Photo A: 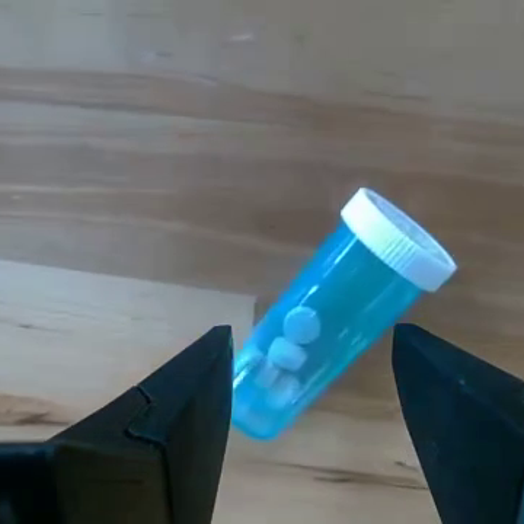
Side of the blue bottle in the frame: right.
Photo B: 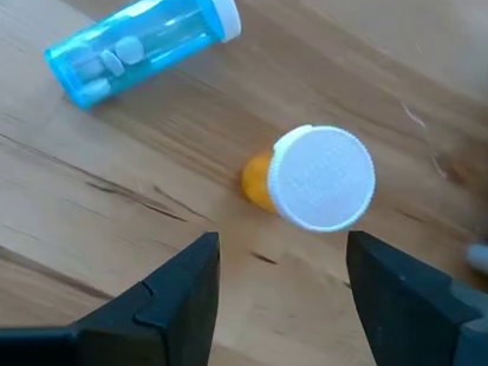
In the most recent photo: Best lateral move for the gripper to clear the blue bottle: right.
